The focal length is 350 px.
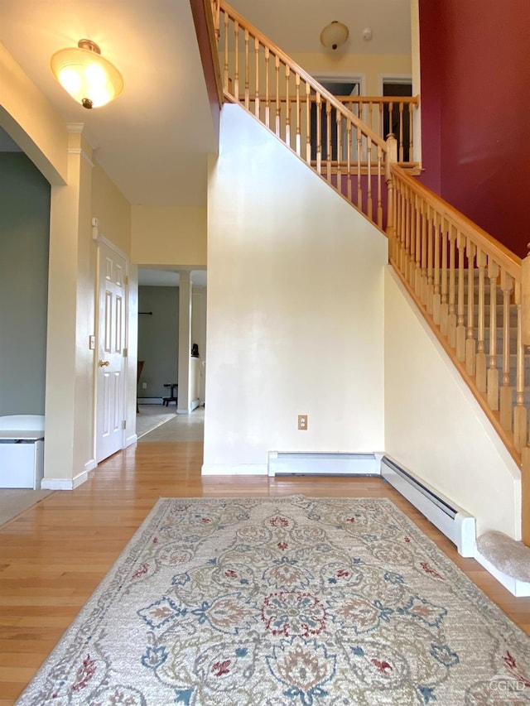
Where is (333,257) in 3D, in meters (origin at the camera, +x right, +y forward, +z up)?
(0.58, 2.94, 0.80)

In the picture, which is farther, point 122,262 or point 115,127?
point 122,262

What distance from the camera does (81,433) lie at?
265 centimetres

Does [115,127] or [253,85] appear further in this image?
[253,85]

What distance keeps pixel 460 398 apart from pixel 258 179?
7.51ft

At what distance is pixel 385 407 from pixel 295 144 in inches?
98.4

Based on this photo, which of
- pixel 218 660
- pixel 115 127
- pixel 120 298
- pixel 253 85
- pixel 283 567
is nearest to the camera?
pixel 218 660

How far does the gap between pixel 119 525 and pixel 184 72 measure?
262 cm

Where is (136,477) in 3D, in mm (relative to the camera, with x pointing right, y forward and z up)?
(-1026, 2783, -990)

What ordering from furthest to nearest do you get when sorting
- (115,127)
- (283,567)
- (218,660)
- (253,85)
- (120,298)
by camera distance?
(253,85), (120,298), (115,127), (283,567), (218,660)

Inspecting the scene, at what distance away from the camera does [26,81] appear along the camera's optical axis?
6.82ft

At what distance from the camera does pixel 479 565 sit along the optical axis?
1548 mm

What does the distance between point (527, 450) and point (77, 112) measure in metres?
3.27

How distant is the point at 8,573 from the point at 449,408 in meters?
2.24

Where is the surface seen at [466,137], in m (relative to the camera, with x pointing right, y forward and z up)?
(2.02, 3.51, 2.16)

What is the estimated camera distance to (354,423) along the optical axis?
9.52ft

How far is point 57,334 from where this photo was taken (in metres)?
2.54

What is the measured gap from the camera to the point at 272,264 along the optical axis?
2914 mm

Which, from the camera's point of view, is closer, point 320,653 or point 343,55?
point 320,653

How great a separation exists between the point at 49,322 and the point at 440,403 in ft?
8.84

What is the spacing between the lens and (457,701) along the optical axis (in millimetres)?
907

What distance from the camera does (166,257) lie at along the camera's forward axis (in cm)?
381

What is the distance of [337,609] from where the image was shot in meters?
1.25
